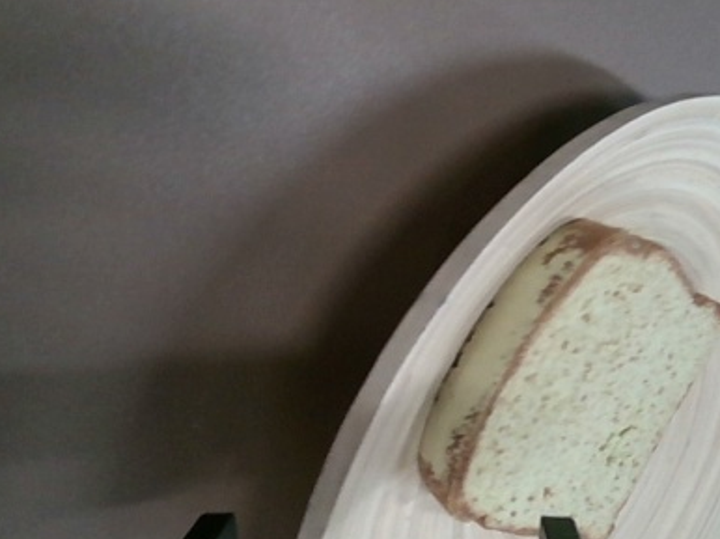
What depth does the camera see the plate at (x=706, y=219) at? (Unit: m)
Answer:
0.276
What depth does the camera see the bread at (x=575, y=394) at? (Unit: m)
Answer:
0.231
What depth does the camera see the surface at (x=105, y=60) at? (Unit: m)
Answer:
0.155
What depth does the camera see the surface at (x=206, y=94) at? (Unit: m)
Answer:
0.169
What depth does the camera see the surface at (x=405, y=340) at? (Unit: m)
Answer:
0.176
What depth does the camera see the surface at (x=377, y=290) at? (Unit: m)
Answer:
0.219
